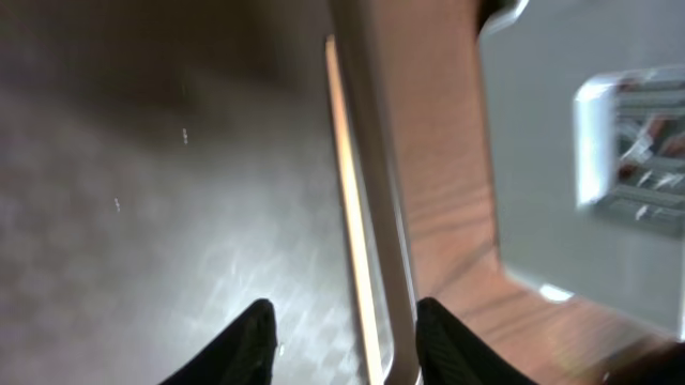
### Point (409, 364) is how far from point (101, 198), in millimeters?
Roughly 187mm.

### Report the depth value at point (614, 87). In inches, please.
It's roughly 5.5in from the lens.

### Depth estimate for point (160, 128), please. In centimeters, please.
Depth: 15.1cm.

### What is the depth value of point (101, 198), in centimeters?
Somewhere near 14.9cm.

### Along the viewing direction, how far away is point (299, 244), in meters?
About 0.182m.

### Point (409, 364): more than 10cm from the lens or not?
yes

